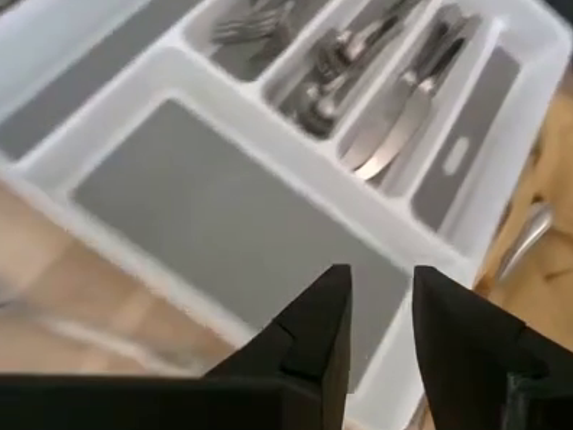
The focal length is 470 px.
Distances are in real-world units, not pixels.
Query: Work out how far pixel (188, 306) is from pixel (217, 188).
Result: About 8.8 centimetres apart.
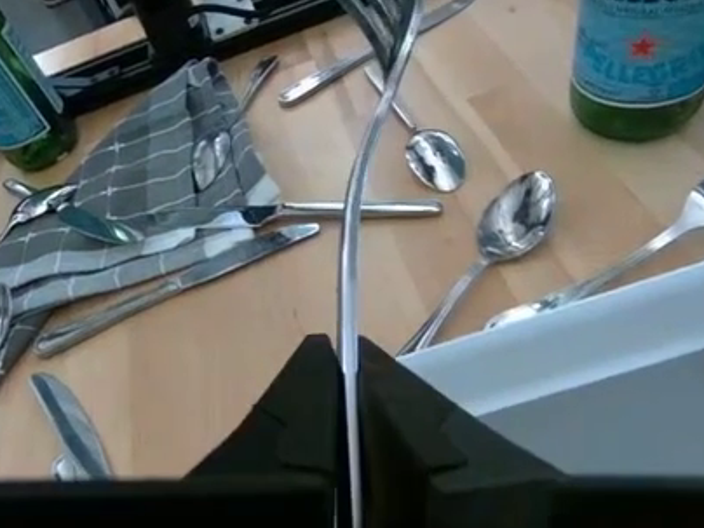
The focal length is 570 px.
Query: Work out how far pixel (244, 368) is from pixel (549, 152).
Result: About 24.8 centimetres apart.
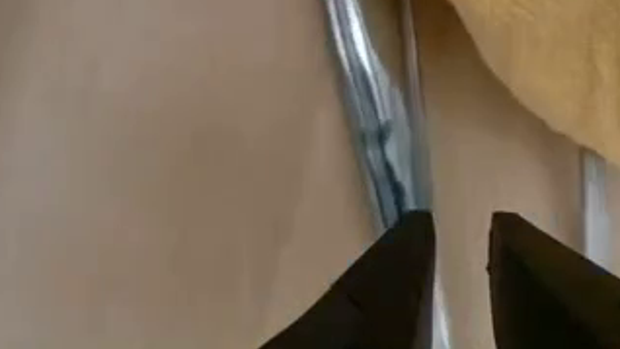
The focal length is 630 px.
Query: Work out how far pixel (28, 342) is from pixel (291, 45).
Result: About 7.8 centimetres apart.
